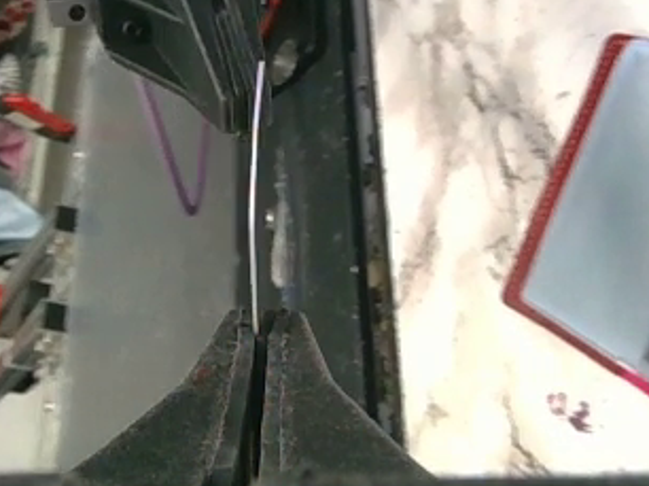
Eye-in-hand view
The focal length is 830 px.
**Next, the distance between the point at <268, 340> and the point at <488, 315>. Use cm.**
21.2 centimeters.

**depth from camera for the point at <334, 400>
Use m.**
0.102 meters.

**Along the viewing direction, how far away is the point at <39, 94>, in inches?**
93.9 inches.

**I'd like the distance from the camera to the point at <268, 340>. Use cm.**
12.9 centimeters.

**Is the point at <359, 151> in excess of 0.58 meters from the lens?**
No.

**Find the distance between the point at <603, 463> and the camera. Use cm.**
26.7 centimeters.

